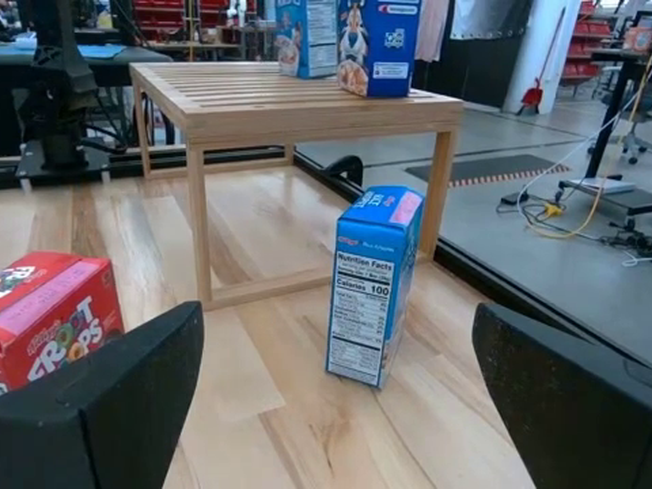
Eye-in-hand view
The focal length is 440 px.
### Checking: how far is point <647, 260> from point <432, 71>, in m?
3.73 meters

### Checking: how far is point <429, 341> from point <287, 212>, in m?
0.28 meters

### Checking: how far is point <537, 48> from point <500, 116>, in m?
0.83 meters

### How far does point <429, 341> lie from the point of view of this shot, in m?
0.36 meters

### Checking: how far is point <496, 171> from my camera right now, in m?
4.12 meters

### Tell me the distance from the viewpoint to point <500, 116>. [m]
5.67 meters

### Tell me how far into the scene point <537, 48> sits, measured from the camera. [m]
5.21 meters

